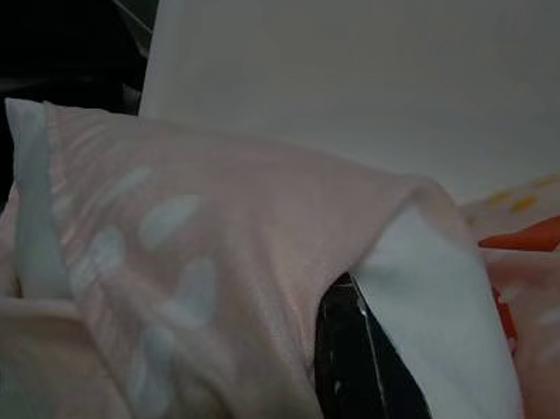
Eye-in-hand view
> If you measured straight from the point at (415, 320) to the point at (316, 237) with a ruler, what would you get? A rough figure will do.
approximately 2 cm
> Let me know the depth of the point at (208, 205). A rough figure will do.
approximately 9 cm
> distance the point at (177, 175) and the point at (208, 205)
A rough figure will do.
approximately 2 cm
